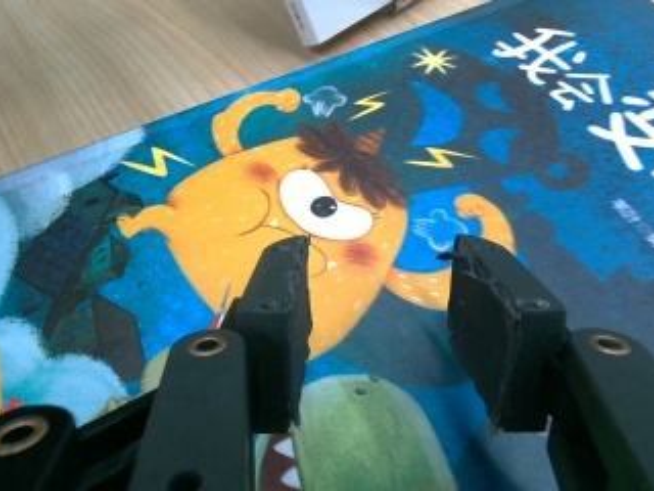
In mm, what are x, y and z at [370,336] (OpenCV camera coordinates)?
(12, 24, 116)

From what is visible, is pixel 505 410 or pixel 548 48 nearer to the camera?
pixel 505 410

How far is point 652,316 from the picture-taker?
11.0 centimetres

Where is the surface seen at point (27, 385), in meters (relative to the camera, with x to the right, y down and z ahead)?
(-0.080, 0.037, 0.121)

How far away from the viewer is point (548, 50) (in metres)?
0.171

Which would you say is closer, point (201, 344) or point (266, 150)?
point (201, 344)

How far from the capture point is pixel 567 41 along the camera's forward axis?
173 millimetres

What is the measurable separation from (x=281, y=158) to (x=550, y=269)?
93 mm

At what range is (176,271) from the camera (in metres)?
0.135

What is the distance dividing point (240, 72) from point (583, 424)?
22.4 cm

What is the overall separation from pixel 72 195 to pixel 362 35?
165 mm

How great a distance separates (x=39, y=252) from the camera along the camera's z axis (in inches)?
5.75

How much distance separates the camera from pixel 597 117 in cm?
14.9

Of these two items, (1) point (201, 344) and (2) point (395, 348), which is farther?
(2) point (395, 348)

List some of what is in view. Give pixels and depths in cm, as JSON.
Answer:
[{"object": "orange cartoon monster", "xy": [307, 217], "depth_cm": 14.0}]

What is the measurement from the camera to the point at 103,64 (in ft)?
0.831

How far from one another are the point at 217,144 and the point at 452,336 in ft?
0.350

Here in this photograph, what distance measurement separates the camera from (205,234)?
0.463ft
